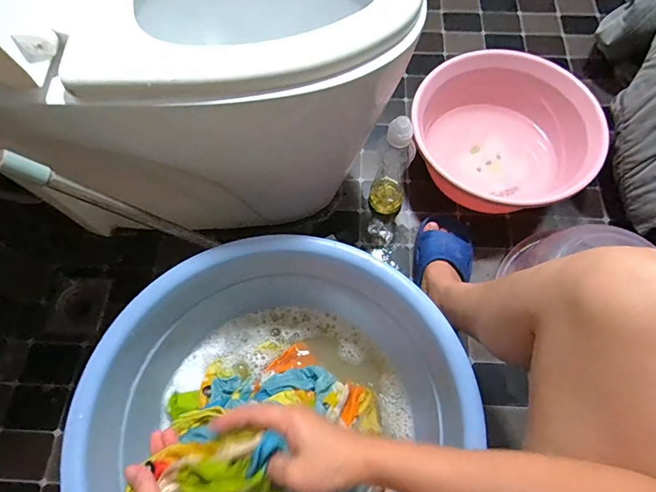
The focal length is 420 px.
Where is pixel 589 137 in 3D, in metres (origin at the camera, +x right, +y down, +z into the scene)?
(0.503, -0.205, 0.812)

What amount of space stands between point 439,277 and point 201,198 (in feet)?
1.367

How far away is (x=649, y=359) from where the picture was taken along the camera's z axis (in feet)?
0.987

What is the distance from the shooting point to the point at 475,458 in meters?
0.325

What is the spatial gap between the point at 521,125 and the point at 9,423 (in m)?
1.122

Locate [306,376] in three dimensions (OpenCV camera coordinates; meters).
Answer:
(-0.034, 0.207, 0.647)

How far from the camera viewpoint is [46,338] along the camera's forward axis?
0.745 metres

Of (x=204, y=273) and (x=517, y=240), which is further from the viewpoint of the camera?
(x=517, y=240)

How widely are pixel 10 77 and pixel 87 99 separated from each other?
0.068 metres

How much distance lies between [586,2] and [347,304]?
1.091 m

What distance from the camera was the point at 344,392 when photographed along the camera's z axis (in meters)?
0.600

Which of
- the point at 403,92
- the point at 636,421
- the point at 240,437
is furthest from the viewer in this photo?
the point at 403,92

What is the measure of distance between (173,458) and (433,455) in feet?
0.830

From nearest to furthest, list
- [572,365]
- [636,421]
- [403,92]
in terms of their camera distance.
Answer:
[636,421] → [572,365] → [403,92]

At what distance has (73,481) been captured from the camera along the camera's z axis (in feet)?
1.525

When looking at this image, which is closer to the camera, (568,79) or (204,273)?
(204,273)

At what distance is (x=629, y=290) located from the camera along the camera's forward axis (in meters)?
0.314

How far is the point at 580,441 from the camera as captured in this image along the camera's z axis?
0.331m

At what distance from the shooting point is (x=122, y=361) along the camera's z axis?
1.806ft

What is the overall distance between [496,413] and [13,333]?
84.9 centimetres

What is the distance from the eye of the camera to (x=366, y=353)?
27.51 inches

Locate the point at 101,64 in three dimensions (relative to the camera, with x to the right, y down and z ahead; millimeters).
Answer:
(-248, -198, 474)

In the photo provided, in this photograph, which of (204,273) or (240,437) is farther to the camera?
(204,273)
